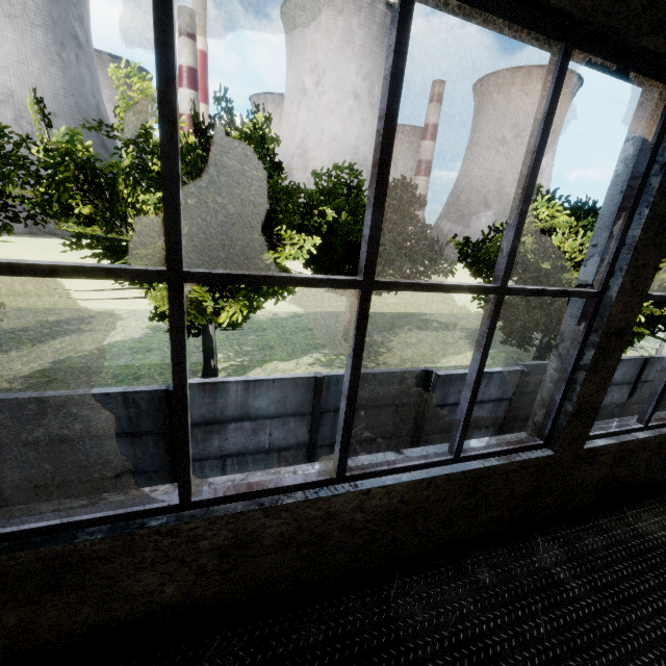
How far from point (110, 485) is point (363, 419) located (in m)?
5.44

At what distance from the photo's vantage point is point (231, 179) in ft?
31.6

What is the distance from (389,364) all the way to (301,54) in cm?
6971

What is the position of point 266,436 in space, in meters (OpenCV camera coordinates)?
(-1.47, 2.30, 7.41)

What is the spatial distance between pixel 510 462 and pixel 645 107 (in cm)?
258

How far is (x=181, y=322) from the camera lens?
4.97ft

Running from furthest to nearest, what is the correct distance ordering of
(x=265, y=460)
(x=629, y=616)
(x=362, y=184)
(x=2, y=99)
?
(x=2, y=99)
(x=362, y=184)
(x=265, y=460)
(x=629, y=616)

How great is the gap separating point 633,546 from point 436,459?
236cm

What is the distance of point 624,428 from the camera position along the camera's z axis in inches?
124

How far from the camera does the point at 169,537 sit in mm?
1804

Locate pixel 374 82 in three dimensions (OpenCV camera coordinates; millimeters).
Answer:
(7823, -47630, 63375)

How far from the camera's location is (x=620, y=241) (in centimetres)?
226

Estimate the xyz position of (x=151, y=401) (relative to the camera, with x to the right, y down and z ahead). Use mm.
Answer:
(-3355, 1259, 6152)

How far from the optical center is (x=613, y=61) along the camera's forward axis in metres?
1.79

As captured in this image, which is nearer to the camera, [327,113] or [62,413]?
[62,413]

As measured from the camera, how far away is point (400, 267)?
58.1ft

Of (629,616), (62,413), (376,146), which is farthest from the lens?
(62,413)

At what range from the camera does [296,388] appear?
23.7 ft

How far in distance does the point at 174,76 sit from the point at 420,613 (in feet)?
11.0

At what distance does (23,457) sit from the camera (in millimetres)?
5805

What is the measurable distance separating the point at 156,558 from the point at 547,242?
12827mm

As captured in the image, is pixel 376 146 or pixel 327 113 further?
pixel 327 113
